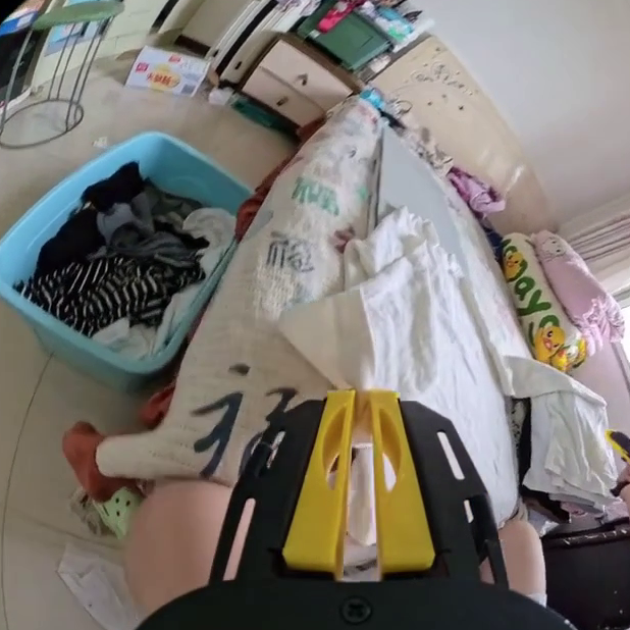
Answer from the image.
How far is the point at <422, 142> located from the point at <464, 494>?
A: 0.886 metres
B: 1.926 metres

B

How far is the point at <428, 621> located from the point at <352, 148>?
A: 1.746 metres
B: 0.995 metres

B

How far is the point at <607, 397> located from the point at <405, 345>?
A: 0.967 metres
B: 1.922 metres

B

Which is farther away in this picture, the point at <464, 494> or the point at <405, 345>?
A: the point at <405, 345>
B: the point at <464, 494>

A

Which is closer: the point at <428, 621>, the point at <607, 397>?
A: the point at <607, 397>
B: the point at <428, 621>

B

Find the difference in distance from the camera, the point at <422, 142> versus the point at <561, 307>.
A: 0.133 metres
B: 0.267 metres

B

